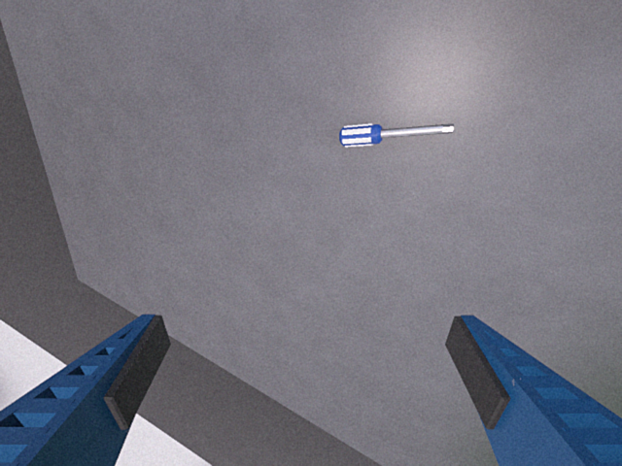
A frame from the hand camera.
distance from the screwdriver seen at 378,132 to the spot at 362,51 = 8.3cm.
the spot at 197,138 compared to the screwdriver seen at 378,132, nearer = The screwdriver seen at 378,132.
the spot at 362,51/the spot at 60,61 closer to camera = The spot at 362,51.
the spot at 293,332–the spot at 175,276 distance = 29.2cm.
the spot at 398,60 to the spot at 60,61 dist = 54.1cm.
